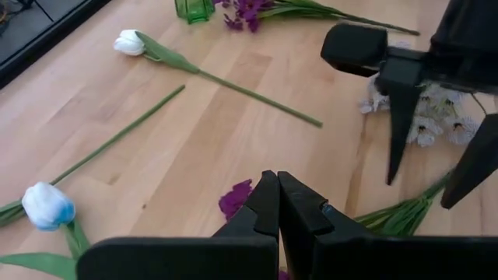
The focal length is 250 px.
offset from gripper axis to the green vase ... left by 106 mm, then up by 112 mm
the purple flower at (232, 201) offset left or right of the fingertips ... left by 29 mm
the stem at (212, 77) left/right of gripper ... left
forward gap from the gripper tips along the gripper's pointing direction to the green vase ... 369 mm
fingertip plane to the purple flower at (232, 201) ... 119 mm
